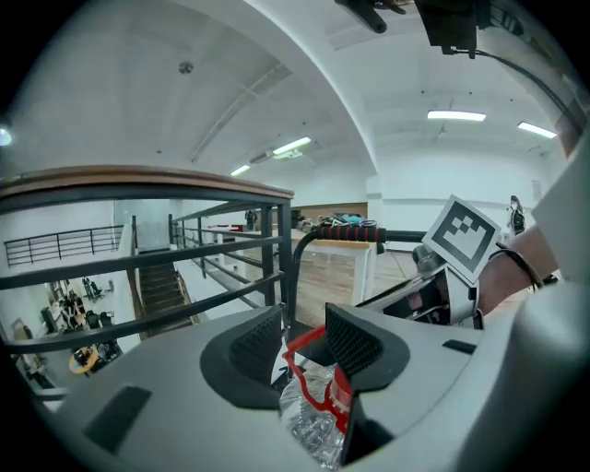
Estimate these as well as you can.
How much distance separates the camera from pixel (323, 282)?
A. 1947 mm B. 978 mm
A

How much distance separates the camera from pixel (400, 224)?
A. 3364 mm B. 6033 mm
A

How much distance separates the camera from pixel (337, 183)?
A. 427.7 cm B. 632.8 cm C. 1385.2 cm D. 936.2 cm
A

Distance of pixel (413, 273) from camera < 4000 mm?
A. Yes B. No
A

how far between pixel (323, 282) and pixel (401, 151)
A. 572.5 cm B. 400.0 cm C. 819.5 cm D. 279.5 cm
B

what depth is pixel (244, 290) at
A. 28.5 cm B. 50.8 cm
B

